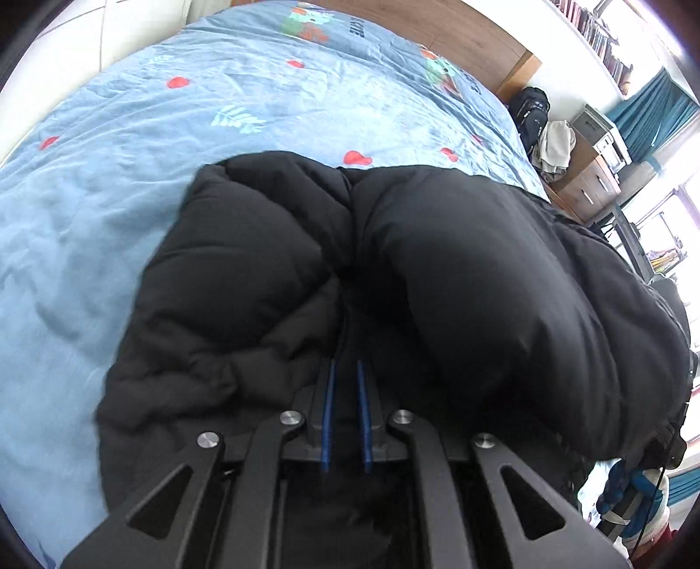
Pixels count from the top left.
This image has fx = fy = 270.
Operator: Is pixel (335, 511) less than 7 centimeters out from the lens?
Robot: No
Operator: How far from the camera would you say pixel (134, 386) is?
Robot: About 8.8 centimeters.
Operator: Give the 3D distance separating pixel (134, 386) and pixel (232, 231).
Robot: Approximately 9.2 centimeters.
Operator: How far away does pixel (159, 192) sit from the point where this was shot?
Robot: Roughly 19.4 centimeters from the viewpoint.
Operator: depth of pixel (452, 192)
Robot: Approximately 11.0 centimeters.
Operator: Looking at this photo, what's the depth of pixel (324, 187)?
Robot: 18.0 centimeters, roughly.
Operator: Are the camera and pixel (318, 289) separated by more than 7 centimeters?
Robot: Yes
